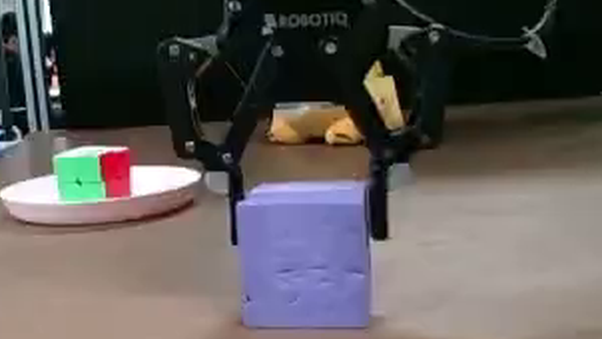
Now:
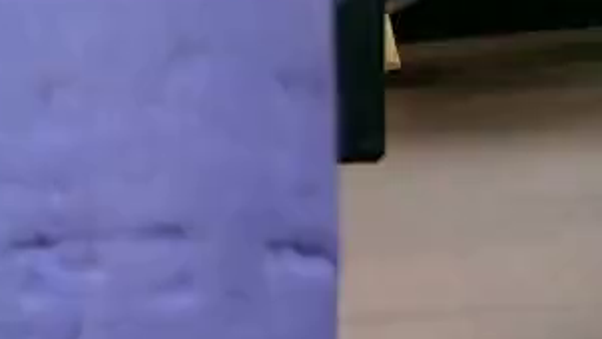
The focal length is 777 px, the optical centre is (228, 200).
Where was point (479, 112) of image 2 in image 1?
[463, 161]
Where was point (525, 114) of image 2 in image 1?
[498, 162]
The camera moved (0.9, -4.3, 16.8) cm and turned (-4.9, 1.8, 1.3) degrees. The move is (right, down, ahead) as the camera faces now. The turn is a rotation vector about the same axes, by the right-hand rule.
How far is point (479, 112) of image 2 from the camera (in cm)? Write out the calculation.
Match in image 1: (463, 161)
Lens distortion: small
Without the rotation = (463, 161) rotated by (4.9, -1.8, -1.3) degrees = (437, 90)
Shift in x = 437 - 479 = -42 px
Pixels from centre = 437 - 228 = 209 px
Depth = (focal length * move right - pixels from centre * move ahead) / shift = (777 * 0.9 - 209 * 16.8) / (-42) = (699.3 - 3511.2) / (-42) = -2811.9 / (-42) = 67.0 cm
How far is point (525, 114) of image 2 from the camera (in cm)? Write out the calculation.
Match in image 1: (498, 162)
Lens distortion: small
Without the rotation = (498, 162) rotated by (4.9, -1.8, -1.3) degrees = (471, 90)
Shift in x = 471 - 525 = -54 px
Pixels from centre = 471 - 228 = 243 px
Depth = (focal length * move right - pixels from centre * move ahead) / shift = (777 * 0.9 - 243 * 16.8) / (-54) = (699.3 - 4082.4) / (-54) = -3383.1 / (-54) = 62.6 cm
